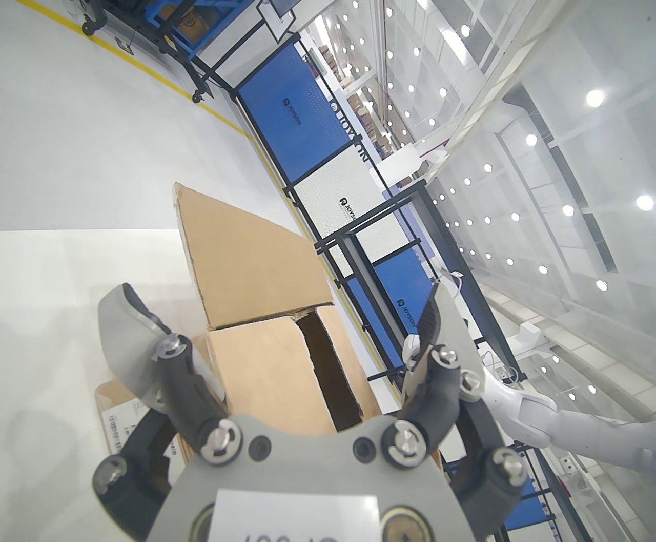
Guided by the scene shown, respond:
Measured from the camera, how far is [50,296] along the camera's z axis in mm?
223

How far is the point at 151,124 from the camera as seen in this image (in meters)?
1.532

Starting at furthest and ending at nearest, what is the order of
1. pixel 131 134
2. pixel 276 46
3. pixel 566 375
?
pixel 566 375, pixel 276 46, pixel 131 134

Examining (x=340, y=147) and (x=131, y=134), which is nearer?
(x=131, y=134)

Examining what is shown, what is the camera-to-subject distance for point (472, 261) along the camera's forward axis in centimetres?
649.3

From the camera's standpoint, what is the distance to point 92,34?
1334 mm

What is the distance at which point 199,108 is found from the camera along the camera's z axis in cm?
224.1

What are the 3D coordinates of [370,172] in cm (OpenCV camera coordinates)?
(67.4, -122.2, 290.5)

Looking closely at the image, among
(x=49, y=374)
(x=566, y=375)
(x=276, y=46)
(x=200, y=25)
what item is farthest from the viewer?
(x=566, y=375)

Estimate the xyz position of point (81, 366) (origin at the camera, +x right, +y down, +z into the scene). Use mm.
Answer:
(-222, 87, 221)

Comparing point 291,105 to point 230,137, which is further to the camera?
point 291,105

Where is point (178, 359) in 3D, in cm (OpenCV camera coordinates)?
(-4.4, 2.7, 7.9)

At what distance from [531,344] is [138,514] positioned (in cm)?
680.6

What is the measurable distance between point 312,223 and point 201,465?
3240 millimetres

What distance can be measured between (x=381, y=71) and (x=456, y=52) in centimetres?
180.5

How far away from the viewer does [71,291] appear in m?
0.241

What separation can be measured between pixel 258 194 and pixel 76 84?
4.955 ft

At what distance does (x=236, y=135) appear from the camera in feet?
8.899

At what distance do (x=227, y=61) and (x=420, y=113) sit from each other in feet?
14.495

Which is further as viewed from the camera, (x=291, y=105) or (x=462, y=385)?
(x=291, y=105)

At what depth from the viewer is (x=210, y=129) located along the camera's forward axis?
7.322ft

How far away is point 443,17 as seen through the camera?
356.6 cm

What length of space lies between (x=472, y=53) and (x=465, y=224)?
3797 mm
